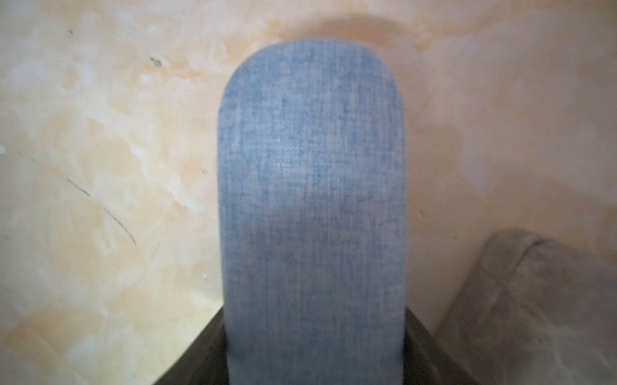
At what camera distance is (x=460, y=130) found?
94mm

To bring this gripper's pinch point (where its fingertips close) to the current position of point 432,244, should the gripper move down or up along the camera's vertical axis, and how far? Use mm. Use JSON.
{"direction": "up", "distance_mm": 28}

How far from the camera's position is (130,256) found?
0.375ft

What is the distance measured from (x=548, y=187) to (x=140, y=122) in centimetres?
18.9

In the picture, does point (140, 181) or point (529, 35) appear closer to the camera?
point (529, 35)

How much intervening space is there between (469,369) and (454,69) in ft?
0.373

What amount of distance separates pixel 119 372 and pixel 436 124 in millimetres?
204

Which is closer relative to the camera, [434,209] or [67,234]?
[434,209]

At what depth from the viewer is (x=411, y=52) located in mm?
94

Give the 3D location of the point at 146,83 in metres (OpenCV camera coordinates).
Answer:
(-0.081, -0.049, 0.106)

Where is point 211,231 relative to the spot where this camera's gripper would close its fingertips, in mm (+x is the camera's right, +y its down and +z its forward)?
(-50, -31, 14)

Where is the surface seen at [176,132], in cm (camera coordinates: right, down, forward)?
(-6.5, -2.7, 10.7)

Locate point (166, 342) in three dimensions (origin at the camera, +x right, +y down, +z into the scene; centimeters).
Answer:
(-7.7, 7.6, 11.6)

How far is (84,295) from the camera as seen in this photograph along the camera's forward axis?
11.9cm

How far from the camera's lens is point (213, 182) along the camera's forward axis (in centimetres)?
10.7

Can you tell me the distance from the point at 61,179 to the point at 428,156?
186mm

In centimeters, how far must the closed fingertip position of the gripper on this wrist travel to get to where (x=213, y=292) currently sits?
5.2

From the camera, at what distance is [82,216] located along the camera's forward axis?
115 millimetres

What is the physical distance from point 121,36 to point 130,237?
3.70 inches

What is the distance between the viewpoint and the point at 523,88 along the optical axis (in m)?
0.090

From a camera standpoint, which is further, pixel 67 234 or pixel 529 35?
pixel 67 234

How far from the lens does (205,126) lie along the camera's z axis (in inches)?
4.13

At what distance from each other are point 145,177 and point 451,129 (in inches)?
5.79

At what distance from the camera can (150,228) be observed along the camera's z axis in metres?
0.112

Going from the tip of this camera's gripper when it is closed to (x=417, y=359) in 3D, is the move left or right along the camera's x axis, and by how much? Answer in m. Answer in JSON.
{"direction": "right", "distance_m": 0.033}
